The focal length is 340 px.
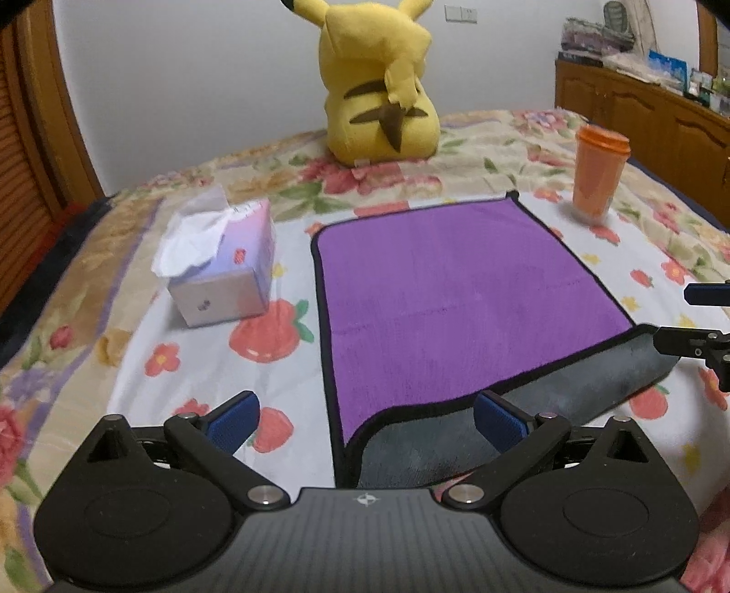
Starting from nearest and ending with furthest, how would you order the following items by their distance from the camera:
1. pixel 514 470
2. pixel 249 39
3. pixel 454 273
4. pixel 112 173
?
pixel 514 470, pixel 454 273, pixel 249 39, pixel 112 173

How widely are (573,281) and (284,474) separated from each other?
32.9 cm

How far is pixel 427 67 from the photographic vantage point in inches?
52.63

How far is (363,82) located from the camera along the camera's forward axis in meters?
0.546

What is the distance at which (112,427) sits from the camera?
7.4cm

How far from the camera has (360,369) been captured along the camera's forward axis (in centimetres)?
26.1

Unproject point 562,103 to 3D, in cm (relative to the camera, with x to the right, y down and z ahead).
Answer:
(111.2, -122.3, 143.1)

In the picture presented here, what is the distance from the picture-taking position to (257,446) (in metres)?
0.221

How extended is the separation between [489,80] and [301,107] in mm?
997

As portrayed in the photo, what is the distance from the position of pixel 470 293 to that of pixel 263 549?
0.982 ft

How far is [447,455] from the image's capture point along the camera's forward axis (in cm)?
19.4

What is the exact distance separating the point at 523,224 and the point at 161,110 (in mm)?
1683

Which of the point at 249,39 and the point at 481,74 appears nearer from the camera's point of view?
the point at 249,39

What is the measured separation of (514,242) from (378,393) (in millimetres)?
253

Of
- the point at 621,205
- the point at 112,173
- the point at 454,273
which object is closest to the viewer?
the point at 454,273

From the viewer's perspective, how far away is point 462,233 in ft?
1.277

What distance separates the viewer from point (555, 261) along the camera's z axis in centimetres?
34.0

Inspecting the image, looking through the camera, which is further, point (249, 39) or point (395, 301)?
point (249, 39)

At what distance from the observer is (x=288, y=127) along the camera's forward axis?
56.14 inches

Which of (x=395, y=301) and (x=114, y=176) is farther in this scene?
(x=114, y=176)

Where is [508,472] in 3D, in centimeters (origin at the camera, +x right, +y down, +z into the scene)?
(3.2, 3.5, 6.6)

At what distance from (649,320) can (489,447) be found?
24.3cm

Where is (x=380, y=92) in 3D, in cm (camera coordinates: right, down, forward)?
(2.1, -42.4, 54.5)
